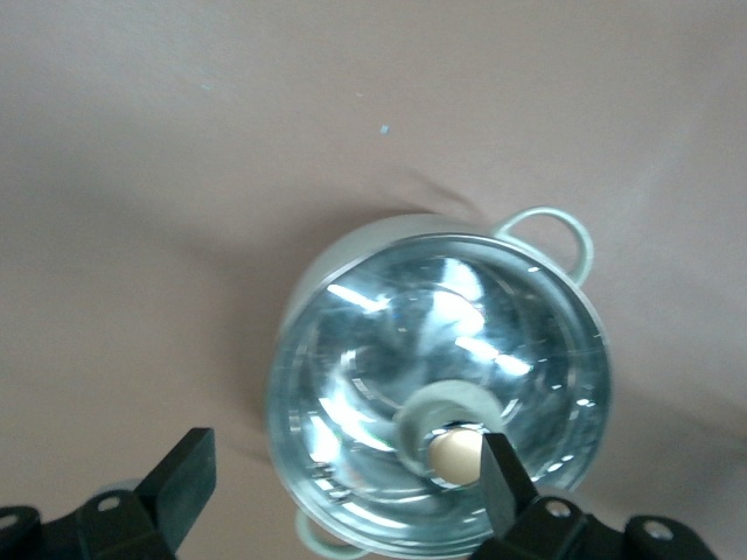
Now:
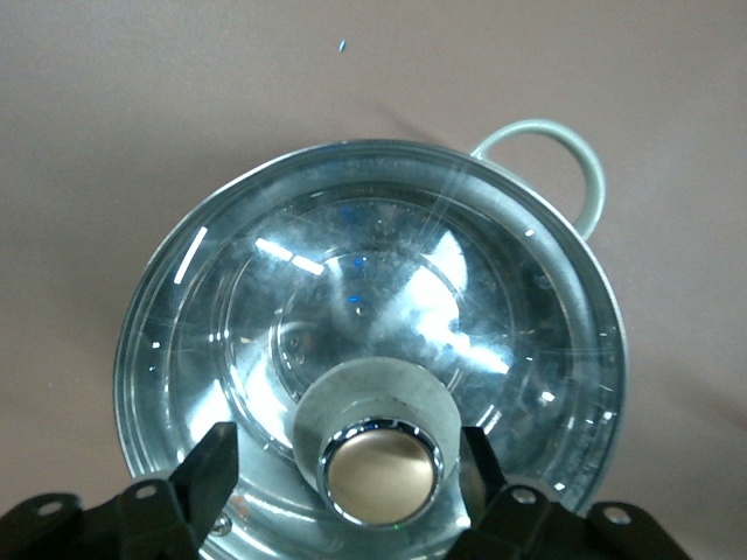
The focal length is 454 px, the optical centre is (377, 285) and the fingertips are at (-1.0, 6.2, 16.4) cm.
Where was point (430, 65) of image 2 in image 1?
[453, 140]
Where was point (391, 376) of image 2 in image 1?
[458, 392]
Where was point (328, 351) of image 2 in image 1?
[389, 366]
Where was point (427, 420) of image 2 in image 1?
[483, 419]
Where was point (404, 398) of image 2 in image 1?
[467, 406]
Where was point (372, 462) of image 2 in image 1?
[456, 449]
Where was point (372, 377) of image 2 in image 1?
[446, 394]
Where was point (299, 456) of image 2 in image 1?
[402, 448]
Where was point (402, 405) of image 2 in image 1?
[466, 411]
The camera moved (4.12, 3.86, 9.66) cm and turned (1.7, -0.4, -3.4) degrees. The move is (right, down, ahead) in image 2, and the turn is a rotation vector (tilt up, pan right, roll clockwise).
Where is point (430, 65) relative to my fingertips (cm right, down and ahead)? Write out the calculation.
Same point in image 1: (453, 140)
Lens distortion: small
Corrected for the turn = (453, 140) rotated by (-1.7, 0.4, 3.4) degrees = (464, 159)
Shift in y = 159 − 65 = 94 px
Pixels from centre = 159 − 285 = -126 px
Depth = (focal length × move down − pixels from centre × move ahead) / shift = (454 × 3.86 − (-126) × 9.66) / 94 = (1752.44 − (-1217.16)) / 94 = 2969.6 / 94 = 31.6 cm
Right of the camera = (x − centre x) × depth / focal length = (430 − 377) × 31.6 / 454 = 3.7 cm
Down from the camera = (y − centre y) × depth / focal length = (65 − 285) × 31.6 / 454 = -15.3 cm
From the fingertips = (right, down, depth) − fingertips = (3.7, -15.3, 31.6) − (-1.0, 6.2, 16.4) = (4.7, -21.5, 15.2) cm
Between the fingers? no
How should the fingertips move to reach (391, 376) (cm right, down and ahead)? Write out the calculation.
Same point in image 1: (458, 392)
Lens distortion: small
Corrected for the turn = (458, 392) rotated by (-1.7, 0.4, 3.4) degrees = (455, 411)
Shift in x = 455 − 391 = 64 px
Pixels from centre = 455 − 377 = 78 px
Depth = (focal length × move right − pixels from centre × move ahead) / shift = (454 × 4.12 − 78 × 9.66) / 64 = (1870.48 − 753.48) / 64 = 1117 / 64 = 17.5 cm
Right of the camera = (x − centre x) × depth / focal length = (391 − 377) × 17.5 / 454 = 0.5 cm
Down from the camera = (y − centre y) × depth / focal length = (376 − 285) × 17.5 / 454 = 3.5 cm
From the fingertips = (right, down, depth) − fingertips = (0.5, 3.5, 17.5) − (-1.0, 6.2, 16.4) = (1.5, -2.7, 1.1) cm
Between the fingers? no
